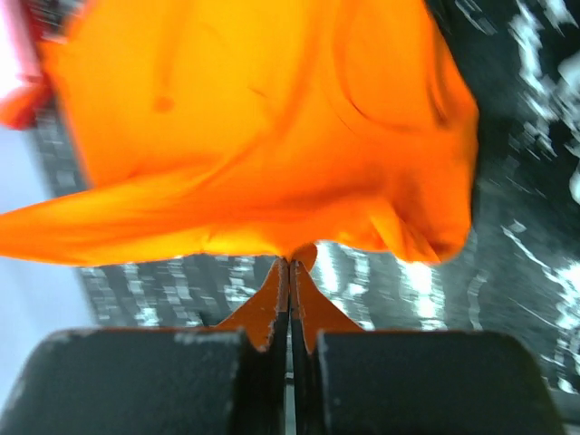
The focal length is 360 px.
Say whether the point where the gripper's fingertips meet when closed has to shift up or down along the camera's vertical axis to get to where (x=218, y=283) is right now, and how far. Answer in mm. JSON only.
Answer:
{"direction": "down", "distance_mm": 59}

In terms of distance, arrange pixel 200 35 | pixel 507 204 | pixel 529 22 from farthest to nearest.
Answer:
pixel 200 35 → pixel 507 204 → pixel 529 22

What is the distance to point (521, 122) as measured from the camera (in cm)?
21.9

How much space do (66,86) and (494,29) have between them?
1.892 ft

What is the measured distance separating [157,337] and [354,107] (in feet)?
0.868

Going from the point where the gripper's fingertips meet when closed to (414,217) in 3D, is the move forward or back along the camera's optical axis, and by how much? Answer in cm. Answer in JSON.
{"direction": "forward", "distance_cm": 10.3}

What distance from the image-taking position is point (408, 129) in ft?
0.821

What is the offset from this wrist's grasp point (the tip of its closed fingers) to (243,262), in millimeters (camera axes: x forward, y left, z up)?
(264, 57, -28)

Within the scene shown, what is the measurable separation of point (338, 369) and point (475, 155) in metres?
0.244

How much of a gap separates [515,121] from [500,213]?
60 millimetres

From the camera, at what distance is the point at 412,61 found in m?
0.237

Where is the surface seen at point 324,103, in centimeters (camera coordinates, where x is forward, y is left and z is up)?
(28.7, -2.5, 9.5)

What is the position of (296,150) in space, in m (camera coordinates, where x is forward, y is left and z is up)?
(0.309, -0.003, 0.061)

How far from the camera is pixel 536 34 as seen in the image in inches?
8.03

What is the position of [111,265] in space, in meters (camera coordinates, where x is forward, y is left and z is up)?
(0.636, 0.329, -0.080)

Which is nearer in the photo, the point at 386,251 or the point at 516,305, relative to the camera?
the point at 516,305

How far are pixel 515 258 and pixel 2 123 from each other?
0.818 meters

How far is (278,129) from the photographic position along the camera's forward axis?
31.7 centimetres

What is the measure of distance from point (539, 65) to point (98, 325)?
853 mm

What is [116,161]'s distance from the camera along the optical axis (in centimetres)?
50.0

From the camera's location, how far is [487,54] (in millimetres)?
220

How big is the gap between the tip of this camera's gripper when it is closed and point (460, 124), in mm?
162

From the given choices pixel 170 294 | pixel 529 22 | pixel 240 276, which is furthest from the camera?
pixel 170 294

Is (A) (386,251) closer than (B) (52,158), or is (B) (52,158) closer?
(A) (386,251)

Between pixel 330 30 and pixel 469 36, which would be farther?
pixel 330 30

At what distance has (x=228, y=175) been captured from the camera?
0.352 m

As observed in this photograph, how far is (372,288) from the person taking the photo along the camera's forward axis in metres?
0.317
